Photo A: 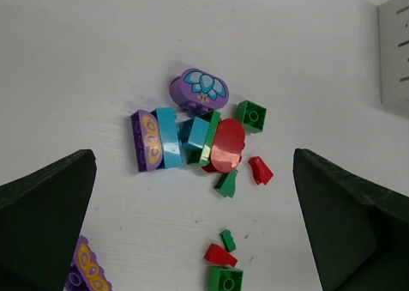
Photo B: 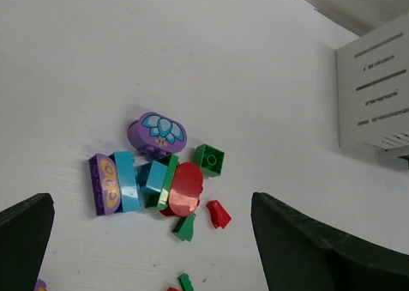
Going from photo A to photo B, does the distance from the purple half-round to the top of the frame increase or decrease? Increase
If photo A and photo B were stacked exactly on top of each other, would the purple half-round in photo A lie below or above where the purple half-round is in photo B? Above
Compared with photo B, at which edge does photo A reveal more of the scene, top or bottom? Bottom
